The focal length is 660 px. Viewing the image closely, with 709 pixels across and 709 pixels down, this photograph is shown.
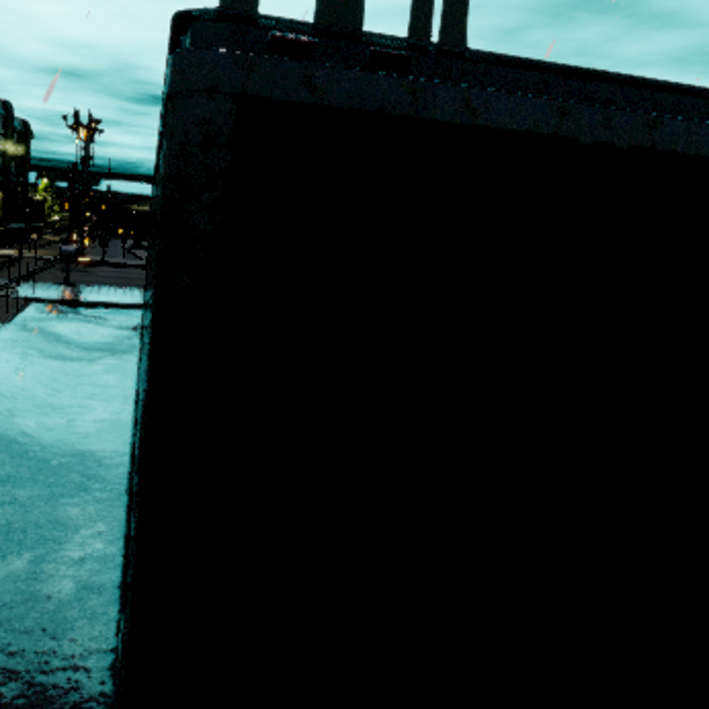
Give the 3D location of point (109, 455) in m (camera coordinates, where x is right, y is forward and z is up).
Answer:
(-3.60, 9.52, -1.42)

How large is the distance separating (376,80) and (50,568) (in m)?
6.24

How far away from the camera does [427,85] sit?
1.86 m

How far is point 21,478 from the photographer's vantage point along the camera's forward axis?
27.4 feet

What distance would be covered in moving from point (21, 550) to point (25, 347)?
9060 mm

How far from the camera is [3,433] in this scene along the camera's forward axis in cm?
936

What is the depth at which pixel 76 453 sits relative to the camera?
9430 millimetres

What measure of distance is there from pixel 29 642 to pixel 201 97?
5244mm

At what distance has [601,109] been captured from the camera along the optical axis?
205 cm

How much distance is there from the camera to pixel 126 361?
15622 mm

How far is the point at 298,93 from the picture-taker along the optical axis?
1.76 meters

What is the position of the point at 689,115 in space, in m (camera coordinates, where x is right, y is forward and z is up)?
(1.11, 2.21, 0.81)

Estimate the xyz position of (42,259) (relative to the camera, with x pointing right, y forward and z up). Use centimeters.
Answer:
(-2006, 3980, 622)

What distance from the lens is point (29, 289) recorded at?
23.4 m

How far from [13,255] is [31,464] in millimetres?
35928

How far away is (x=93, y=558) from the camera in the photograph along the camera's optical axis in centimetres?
675
